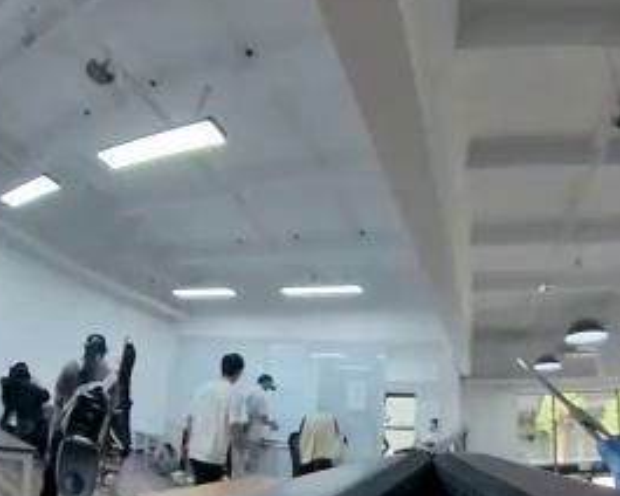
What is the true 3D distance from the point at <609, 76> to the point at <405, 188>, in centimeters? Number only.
232.1

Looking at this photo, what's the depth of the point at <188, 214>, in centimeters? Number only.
522.2

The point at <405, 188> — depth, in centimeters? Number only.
149.9

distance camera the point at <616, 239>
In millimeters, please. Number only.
3465

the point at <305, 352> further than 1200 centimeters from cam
No

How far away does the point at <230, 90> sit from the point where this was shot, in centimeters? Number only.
315.9

